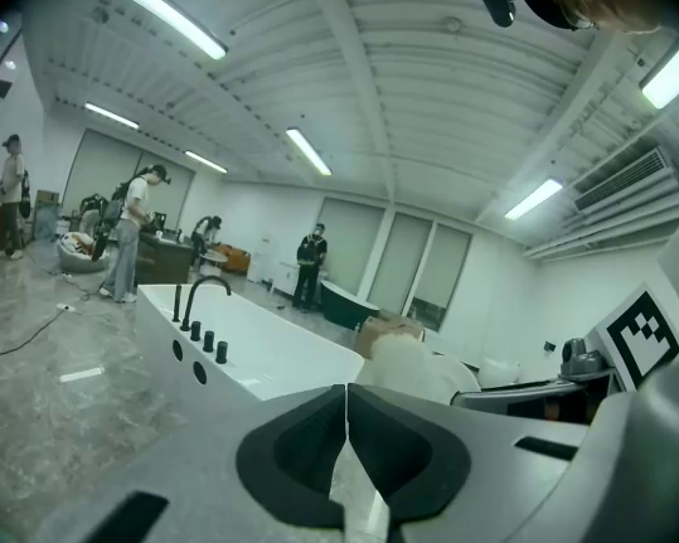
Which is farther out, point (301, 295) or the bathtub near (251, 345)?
point (301, 295)
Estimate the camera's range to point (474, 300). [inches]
127.1
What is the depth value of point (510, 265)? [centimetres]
303.3
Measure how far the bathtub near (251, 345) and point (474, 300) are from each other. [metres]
3.820
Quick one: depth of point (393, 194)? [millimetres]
3619
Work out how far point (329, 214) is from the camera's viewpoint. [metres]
4.394
